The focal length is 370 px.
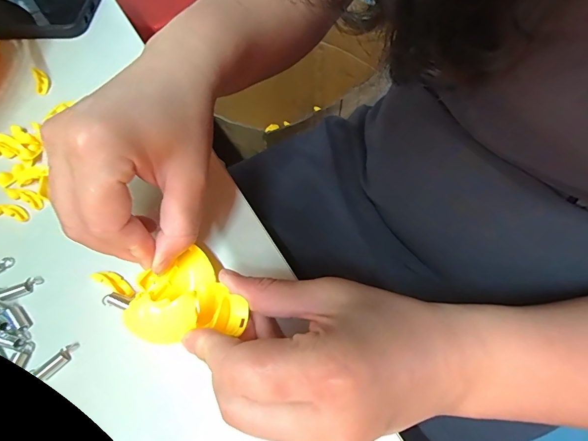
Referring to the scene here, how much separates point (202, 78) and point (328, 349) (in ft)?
0.510

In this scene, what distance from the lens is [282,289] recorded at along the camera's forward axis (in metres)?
0.187

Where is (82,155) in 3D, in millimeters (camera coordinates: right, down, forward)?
(-92, -28, 161)

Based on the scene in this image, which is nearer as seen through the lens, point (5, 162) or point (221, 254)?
point (221, 254)

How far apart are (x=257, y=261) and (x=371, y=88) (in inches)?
24.26

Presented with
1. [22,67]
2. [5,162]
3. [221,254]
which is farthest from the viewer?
[22,67]

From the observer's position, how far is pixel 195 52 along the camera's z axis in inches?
8.07

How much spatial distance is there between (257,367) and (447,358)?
0.086 m

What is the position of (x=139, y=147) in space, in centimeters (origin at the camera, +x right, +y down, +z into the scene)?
(-7.2, -3.4, 17.3)

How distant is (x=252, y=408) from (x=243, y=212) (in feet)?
0.440

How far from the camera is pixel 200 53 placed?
20.7 cm

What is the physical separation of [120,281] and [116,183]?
0.084m

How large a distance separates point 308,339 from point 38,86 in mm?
322

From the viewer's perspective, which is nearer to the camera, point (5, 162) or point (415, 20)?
point (415, 20)

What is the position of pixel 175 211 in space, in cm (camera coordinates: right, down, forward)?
(-6.3, -0.5, 19.8)

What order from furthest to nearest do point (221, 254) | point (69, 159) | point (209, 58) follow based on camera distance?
point (221, 254), point (209, 58), point (69, 159)

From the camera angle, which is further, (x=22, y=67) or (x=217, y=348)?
(x=22, y=67)

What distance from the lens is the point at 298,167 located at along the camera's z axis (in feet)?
1.210

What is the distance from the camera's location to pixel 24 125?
0.976ft

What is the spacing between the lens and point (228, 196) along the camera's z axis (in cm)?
25.8

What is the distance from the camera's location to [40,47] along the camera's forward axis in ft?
1.145

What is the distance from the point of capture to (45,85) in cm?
31.9

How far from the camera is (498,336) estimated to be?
177 mm
